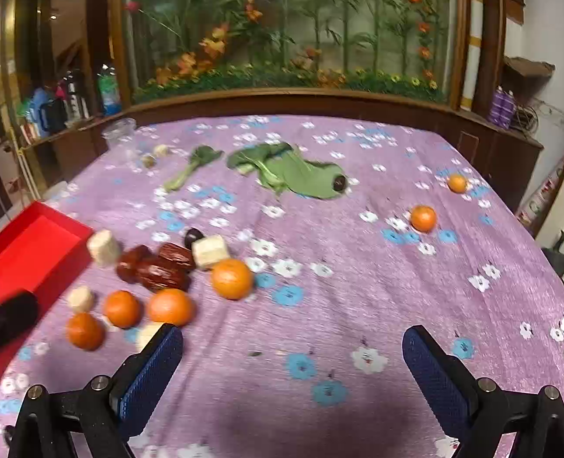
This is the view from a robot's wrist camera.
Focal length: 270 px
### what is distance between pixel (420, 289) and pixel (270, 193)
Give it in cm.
I'd say 22.0 centimeters.

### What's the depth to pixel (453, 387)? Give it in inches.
Around 2.2 inches.

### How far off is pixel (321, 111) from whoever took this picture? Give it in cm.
Maybe 122.9 centimeters.

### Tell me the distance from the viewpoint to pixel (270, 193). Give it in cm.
I'd say 35.5 centimeters.

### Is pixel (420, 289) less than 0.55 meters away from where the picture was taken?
Yes

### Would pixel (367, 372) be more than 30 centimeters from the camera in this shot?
No

